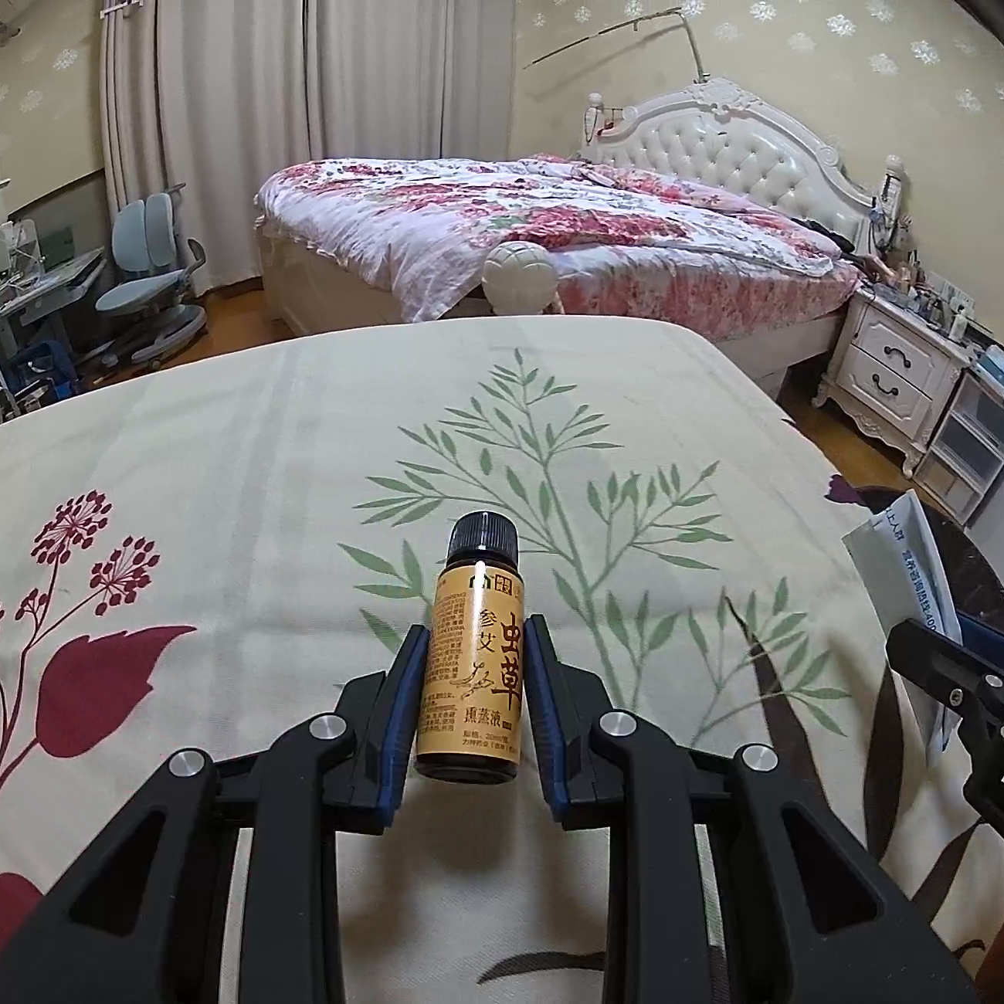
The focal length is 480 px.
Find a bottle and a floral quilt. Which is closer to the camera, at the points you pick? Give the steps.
Bottle: at (470, 688), depth ≈ 9.7 cm
Floral quilt: at (633, 242), depth ≈ 66.5 cm
Compare the depths: 9.7 < 66.5
Answer: bottle
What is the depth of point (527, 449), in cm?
22.3
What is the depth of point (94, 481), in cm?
21.0
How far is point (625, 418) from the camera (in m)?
0.25
